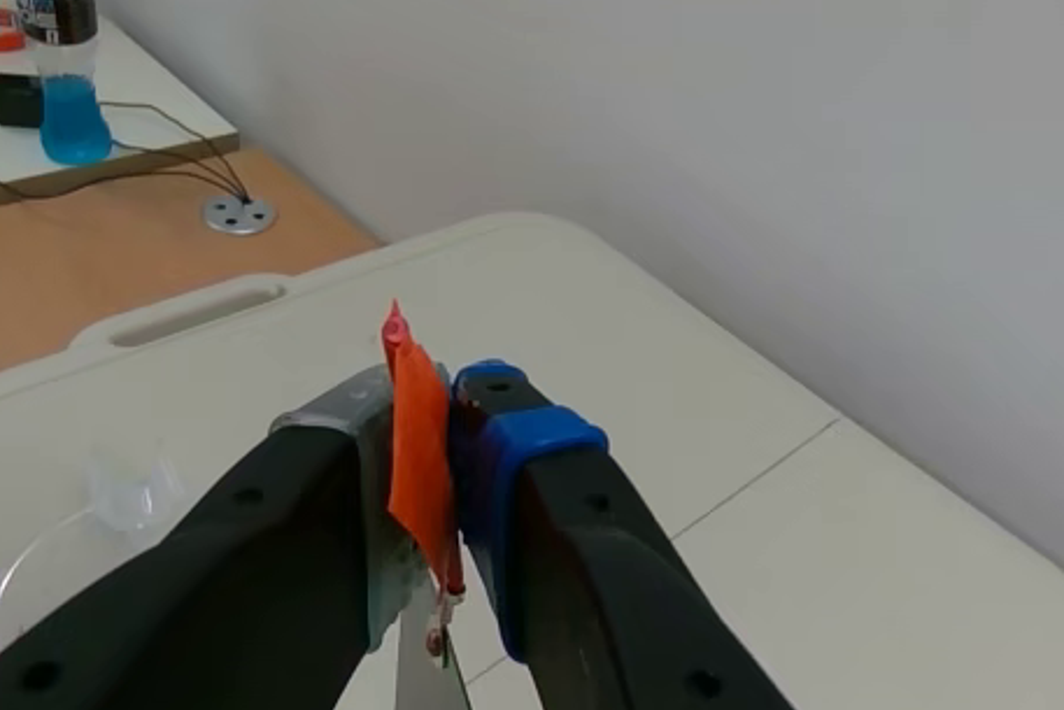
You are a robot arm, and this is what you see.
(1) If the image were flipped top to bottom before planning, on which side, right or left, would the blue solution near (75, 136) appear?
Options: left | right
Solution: left
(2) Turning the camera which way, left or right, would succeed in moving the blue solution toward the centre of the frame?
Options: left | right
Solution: left
